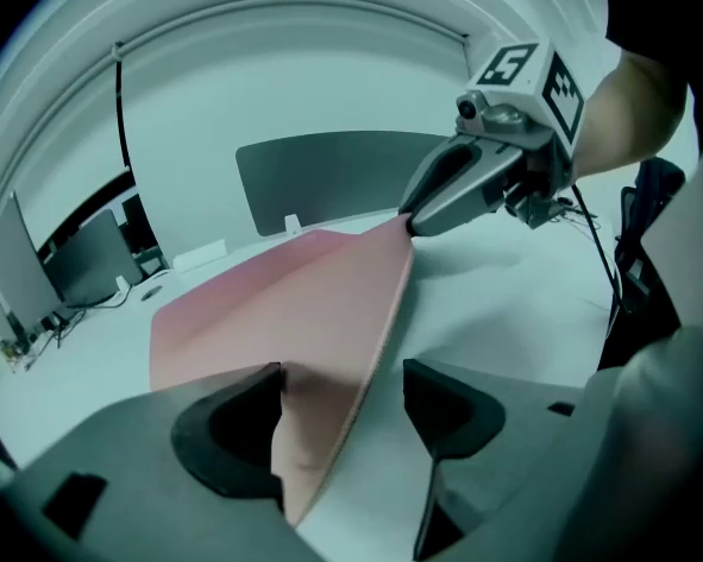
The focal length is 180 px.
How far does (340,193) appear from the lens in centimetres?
47.7

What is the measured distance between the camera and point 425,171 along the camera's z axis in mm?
150

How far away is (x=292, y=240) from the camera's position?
0.455 metres

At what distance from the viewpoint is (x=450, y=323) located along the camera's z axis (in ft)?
0.602

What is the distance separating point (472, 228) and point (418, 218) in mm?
380

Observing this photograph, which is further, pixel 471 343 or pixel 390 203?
pixel 390 203

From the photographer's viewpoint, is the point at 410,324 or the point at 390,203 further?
the point at 390,203

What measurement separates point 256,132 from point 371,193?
0.471 metres

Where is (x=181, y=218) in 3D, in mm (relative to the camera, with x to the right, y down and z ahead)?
(-640, -236, 498)

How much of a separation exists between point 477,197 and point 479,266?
198 millimetres

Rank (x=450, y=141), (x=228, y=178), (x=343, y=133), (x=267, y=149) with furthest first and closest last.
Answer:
1. (x=228, y=178)
2. (x=343, y=133)
3. (x=267, y=149)
4. (x=450, y=141)

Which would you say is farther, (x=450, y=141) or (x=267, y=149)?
(x=267, y=149)

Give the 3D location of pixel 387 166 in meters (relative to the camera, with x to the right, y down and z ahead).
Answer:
(0.110, -0.344, 0.482)

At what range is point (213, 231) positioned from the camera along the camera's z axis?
1.910 feet

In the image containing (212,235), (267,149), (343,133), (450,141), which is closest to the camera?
(450,141)

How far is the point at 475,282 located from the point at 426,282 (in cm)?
7.3

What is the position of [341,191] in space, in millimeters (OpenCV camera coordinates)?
(-26, -254, 477)

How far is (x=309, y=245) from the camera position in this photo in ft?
1.285

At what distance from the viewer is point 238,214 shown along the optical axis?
58.6 cm

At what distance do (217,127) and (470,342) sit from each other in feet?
2.793

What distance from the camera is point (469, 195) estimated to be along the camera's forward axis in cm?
10.9

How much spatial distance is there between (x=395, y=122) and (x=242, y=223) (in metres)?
0.793

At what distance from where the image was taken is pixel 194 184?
46.2cm
